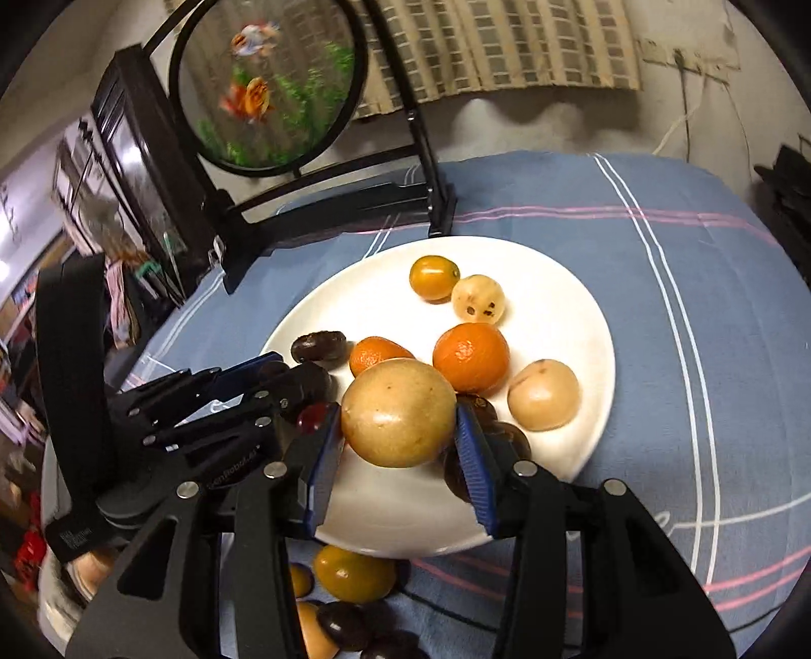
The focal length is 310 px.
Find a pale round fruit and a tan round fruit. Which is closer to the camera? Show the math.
Pale round fruit: pixel (398, 408), depth ≈ 10.5 cm
Tan round fruit: pixel (477, 298), depth ≈ 20.7 cm
Depths: 10.5 < 20.7
Closer: pale round fruit
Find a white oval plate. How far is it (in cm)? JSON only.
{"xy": [395, 513], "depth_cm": 15.0}
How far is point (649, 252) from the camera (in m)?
0.203
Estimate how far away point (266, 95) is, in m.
0.271
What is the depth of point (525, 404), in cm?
15.0
